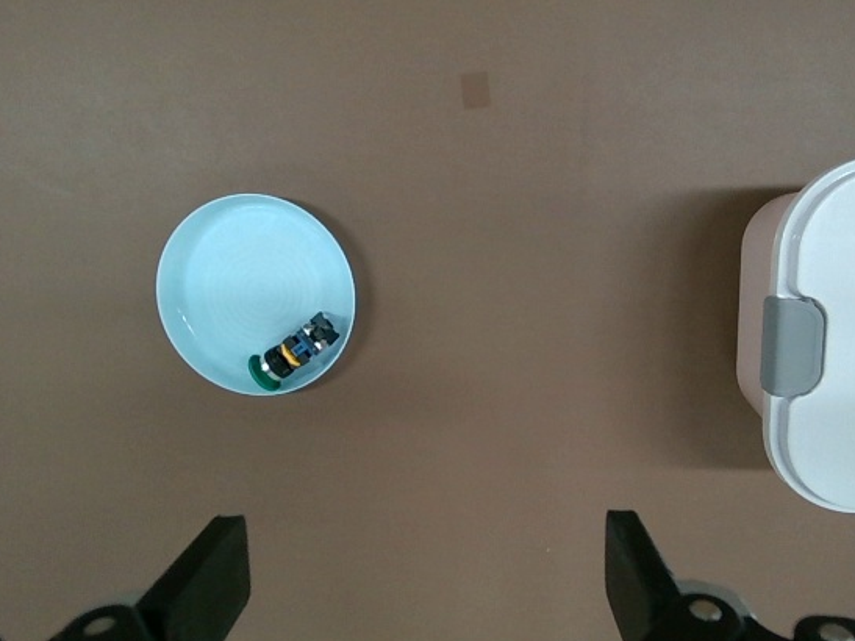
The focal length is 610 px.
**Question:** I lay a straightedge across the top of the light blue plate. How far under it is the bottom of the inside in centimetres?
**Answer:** 1.4 cm.

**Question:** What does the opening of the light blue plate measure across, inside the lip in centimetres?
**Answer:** 16.7 cm.

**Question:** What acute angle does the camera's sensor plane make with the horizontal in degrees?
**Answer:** 14°.

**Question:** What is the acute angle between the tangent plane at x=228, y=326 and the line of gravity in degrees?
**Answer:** 88°.

